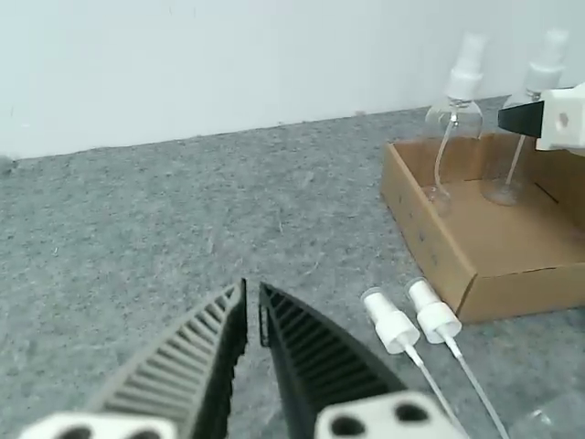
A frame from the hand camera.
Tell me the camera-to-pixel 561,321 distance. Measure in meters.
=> 0.292 m
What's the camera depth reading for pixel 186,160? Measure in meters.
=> 0.440 m
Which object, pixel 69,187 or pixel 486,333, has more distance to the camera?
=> Pixel 69,187
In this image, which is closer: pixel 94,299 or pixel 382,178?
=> Pixel 94,299
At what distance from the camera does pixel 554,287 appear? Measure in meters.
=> 0.274 m
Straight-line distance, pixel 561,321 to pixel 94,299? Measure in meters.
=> 0.339 m
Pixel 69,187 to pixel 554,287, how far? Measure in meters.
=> 0.422 m
